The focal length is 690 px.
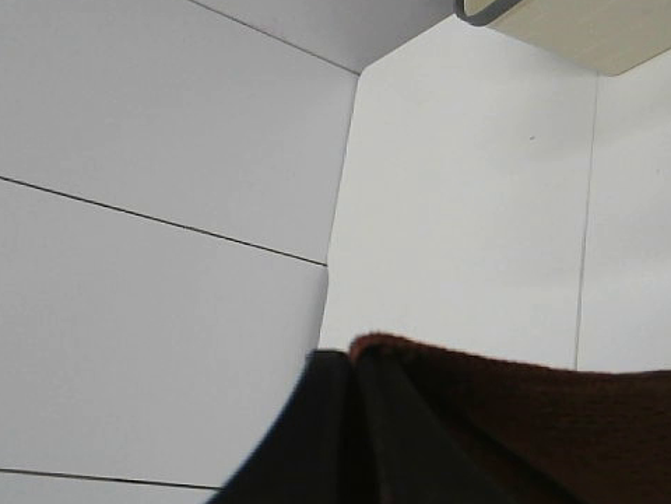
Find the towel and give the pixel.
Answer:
[603, 459]

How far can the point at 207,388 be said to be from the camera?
1.074 metres

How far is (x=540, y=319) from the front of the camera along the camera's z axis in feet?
2.634

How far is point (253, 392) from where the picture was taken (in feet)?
3.646

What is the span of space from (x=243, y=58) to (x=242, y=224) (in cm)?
28.6

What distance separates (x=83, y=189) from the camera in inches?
39.53

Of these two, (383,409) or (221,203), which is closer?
(383,409)

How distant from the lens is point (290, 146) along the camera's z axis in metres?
1.199

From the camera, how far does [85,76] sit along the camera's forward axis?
1021mm

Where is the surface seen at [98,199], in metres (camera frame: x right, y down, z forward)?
(-0.345, -0.077, 1.015)

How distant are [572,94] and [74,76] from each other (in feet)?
2.289

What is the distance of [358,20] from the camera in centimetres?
130.4

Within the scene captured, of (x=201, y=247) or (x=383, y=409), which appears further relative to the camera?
(x=201, y=247)

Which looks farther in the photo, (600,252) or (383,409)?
(600,252)

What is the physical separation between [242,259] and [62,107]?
0.353m

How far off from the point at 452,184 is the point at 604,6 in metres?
0.378

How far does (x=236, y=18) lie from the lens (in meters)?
1.166

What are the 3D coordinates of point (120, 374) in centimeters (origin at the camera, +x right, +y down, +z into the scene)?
(-30.7, 17.4, 100.9)
